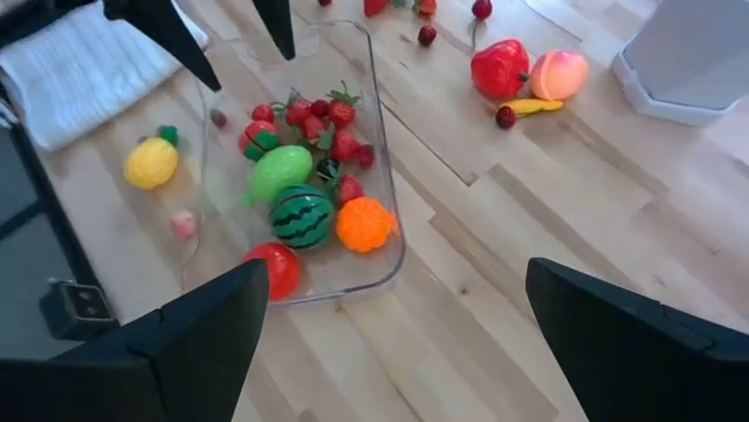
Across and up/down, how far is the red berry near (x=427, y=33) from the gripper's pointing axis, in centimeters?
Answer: Aligning the claw with the red berry near (x=427, y=33) in the end effector's frame takes 5.5 cm right and 9.1 cm up.
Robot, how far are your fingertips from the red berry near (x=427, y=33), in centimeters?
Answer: The gap is 41.9 cm.
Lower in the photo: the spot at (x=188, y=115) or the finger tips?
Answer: The finger tips are lower in the photo.
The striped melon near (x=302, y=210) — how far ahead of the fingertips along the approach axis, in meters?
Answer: Around 0.221 m forward.
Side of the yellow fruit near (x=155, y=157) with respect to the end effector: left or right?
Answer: Left, judging by the image.
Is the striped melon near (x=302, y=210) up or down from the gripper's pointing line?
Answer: It's down.
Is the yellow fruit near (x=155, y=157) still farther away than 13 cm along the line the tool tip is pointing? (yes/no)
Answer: yes
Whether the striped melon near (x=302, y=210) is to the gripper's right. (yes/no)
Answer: no
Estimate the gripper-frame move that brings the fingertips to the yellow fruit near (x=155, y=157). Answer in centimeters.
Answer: It's 24.5 cm left, 3.7 cm down and 30.3 cm forward.
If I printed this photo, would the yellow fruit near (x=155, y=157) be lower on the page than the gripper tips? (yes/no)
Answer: No.
